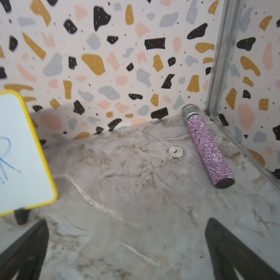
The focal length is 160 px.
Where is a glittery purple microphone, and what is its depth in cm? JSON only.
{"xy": [207, 145], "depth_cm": 34.5}
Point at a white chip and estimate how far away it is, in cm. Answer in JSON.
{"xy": [175, 152], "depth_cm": 39.2}
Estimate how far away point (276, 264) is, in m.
0.220
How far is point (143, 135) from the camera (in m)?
0.457
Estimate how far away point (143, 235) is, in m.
0.272
